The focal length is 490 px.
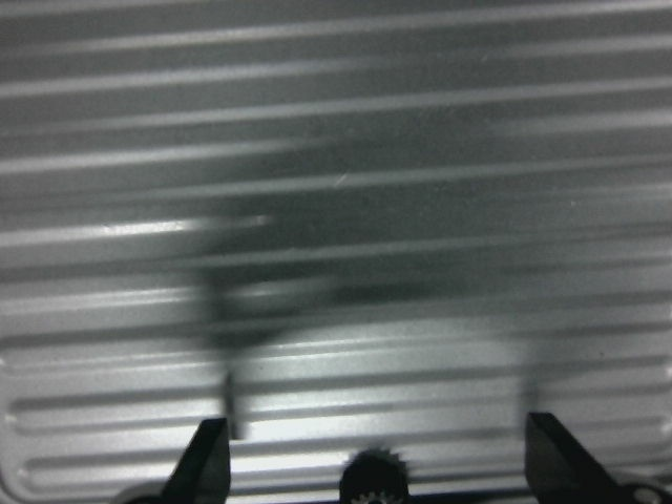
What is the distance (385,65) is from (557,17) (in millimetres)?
47

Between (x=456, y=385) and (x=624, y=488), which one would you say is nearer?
(x=624, y=488)

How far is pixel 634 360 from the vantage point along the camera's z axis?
150 millimetres

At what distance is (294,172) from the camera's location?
0.138 m

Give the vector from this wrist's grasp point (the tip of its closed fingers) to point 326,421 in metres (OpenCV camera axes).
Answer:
(-0.016, -0.004, -0.007)

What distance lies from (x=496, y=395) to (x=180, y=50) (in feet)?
0.447

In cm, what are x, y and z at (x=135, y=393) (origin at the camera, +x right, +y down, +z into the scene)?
(-6.3, 4.4, 15.1)

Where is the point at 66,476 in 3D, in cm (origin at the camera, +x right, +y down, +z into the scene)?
(-8.8, 7.3, 15.7)

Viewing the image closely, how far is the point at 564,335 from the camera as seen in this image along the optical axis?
14.8cm

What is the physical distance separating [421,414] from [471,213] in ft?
0.211

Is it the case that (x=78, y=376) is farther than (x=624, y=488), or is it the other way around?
(x=78, y=376)

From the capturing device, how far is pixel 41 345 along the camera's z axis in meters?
0.148

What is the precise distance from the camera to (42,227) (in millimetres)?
141

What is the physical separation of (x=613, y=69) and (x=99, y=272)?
15.6 cm

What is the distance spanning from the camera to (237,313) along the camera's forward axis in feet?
0.480

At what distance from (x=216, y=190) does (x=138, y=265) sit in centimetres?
3.2

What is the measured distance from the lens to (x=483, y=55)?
132mm

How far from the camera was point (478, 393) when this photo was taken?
15.2cm

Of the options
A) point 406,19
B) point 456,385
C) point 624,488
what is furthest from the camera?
point 456,385

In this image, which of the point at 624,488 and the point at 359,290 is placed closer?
the point at 624,488

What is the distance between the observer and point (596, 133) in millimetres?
136

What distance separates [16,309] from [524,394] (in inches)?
6.17

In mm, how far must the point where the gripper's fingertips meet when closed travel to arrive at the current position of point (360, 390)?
18

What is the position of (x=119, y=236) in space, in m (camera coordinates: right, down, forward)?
(-0.063, -0.004, 0.141)

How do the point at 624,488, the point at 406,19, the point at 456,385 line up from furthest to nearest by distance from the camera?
the point at 456,385, the point at 406,19, the point at 624,488

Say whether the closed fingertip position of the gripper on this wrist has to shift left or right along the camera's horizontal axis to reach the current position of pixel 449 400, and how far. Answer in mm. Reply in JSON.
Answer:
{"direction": "right", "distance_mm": 23}
